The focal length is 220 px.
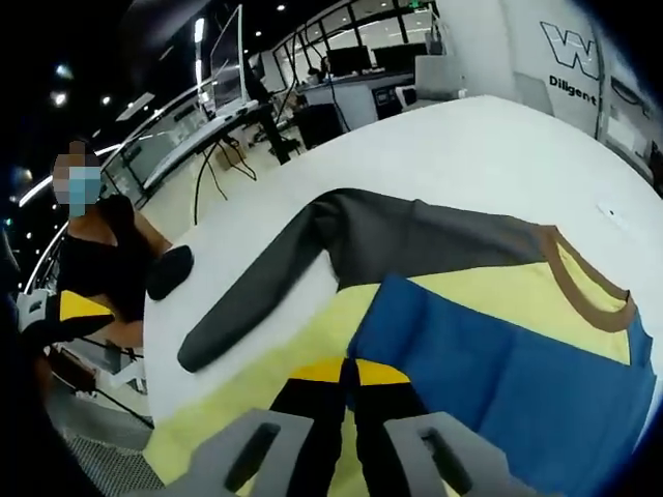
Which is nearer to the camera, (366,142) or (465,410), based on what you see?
(465,410)

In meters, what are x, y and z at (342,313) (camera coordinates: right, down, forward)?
(-0.001, 0.036, 0.142)

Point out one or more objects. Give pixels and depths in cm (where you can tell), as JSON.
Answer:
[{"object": "blue sleeve", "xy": [497, 362], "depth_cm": 9.7}, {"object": "white table", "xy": [456, 145], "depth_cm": 27.7}, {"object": "brown collar", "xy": [580, 285]}]

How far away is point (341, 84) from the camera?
1534 millimetres

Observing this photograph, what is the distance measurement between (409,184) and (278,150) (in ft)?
1.613

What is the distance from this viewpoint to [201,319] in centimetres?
17.4

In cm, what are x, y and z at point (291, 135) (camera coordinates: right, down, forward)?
(-80.0, -190.6, 289.2)

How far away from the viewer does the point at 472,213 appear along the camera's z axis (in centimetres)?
17.5

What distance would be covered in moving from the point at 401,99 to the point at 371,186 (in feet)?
6.033

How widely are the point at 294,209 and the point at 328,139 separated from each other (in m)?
2.236

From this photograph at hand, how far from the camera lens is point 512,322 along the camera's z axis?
110mm

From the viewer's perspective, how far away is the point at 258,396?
120 mm

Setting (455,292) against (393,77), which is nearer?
(455,292)

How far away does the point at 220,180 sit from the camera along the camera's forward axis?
2.751m

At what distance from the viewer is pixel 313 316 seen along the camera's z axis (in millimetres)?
157

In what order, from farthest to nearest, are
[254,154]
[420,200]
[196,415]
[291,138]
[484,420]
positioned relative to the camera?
[254,154], [291,138], [420,200], [196,415], [484,420]

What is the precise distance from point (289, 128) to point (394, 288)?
4.035m

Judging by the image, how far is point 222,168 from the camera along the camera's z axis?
10.157 ft
